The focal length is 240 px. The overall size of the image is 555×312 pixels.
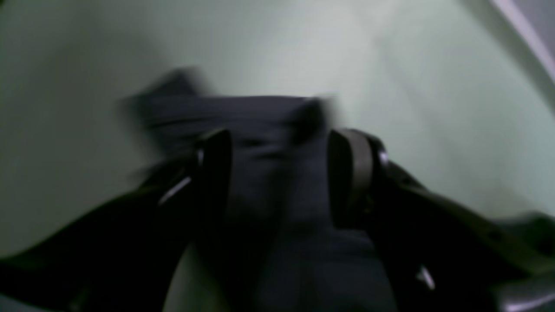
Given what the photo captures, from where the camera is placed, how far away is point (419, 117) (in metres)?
0.287

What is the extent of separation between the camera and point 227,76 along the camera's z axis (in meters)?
0.227

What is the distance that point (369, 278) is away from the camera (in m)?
0.217

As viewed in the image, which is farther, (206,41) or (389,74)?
(389,74)

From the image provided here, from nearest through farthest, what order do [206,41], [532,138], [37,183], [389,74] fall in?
[37,183], [206,41], [389,74], [532,138]

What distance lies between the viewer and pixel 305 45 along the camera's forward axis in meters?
0.255

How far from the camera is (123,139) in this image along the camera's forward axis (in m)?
0.196

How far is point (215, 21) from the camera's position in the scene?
0.230 meters

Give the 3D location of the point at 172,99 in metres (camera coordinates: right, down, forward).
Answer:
(-0.097, -0.053, 0.210)

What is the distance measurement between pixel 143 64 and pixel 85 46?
46 millimetres

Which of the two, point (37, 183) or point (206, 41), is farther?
point (206, 41)

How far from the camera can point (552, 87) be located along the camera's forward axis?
0.374 metres

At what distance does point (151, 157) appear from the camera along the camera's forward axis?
0.655 ft

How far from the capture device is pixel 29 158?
17.6cm

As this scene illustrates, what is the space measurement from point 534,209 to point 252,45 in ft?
1.421

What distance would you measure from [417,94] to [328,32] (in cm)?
13.5

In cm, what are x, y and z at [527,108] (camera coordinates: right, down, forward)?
(36.8, -7.4, 34.7)

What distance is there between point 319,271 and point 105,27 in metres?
0.284

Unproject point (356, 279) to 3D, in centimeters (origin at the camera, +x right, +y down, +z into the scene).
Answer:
(6.8, 11.1, 21.4)

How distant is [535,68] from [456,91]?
192 mm

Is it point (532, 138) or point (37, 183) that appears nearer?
point (37, 183)

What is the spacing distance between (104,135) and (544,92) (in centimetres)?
59.7

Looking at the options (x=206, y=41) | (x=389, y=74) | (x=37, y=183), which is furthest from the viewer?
(x=389, y=74)
